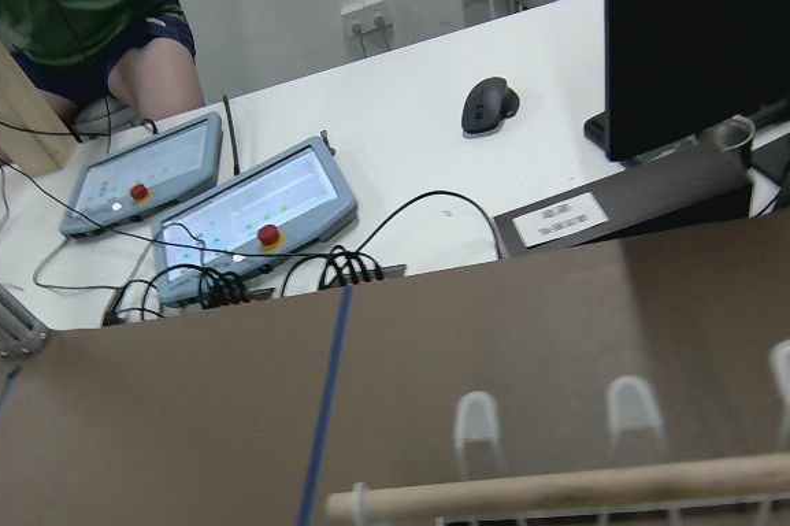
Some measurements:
Prompt: Grasp planning: width of the mouse at (x=490, y=103)? Answer in centimetres. Reply in plain English.
Response: I'd say 8.3 centimetres.

Prompt: Depth of the mouse at (x=490, y=103) from the viewer? Answer in centimetres. Reply in plain English.
Response: It's roughly 87.4 centimetres from the lens.

